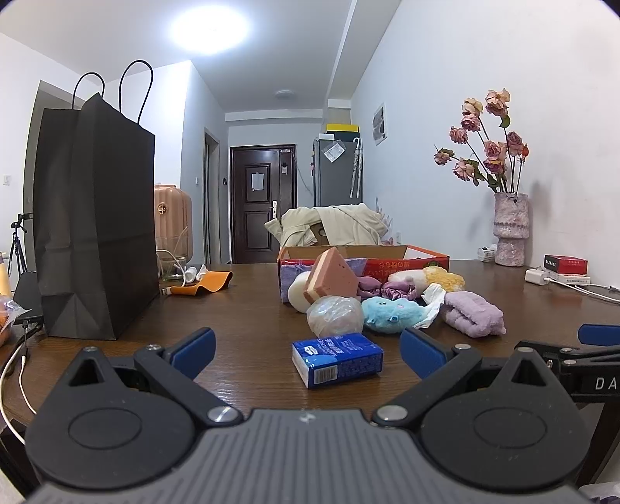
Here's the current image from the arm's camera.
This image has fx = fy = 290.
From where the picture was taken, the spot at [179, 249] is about 70.5 cm away.
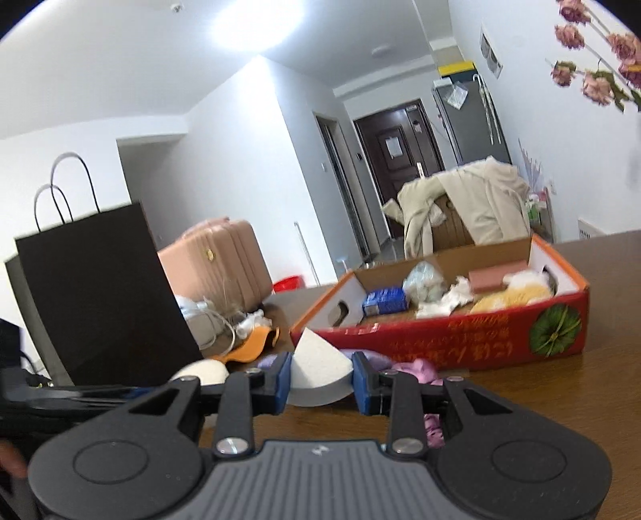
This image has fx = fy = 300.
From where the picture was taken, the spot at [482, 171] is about 92.4 cm away.
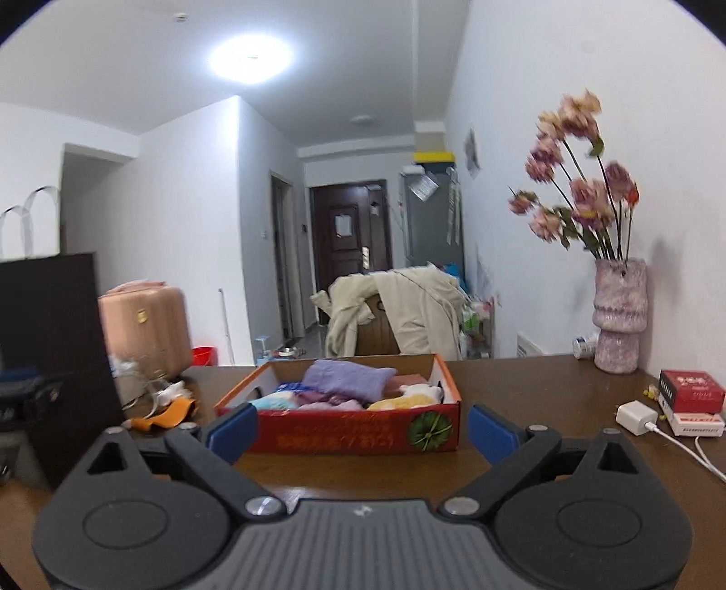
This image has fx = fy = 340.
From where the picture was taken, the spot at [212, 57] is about 176.5 cm away.
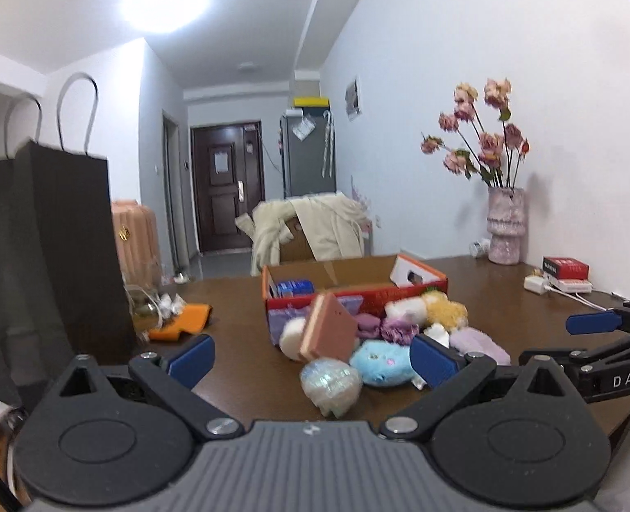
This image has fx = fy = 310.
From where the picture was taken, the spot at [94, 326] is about 30.2 cm away.
